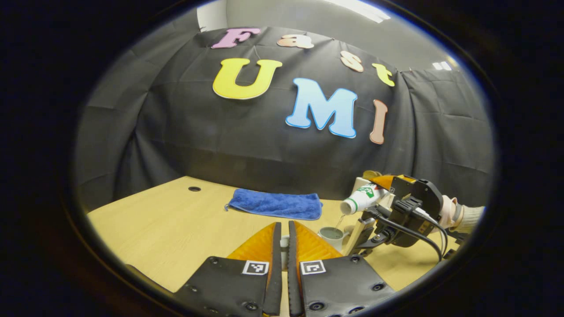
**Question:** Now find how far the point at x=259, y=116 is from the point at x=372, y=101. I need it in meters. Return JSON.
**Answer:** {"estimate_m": 0.724}

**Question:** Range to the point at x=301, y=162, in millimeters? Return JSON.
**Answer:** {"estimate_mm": 683}

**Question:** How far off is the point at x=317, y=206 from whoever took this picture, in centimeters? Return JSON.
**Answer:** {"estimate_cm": 52.7}

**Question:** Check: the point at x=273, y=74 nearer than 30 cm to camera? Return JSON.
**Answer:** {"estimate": false}

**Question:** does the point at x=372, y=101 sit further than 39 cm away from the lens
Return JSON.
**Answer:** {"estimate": true}

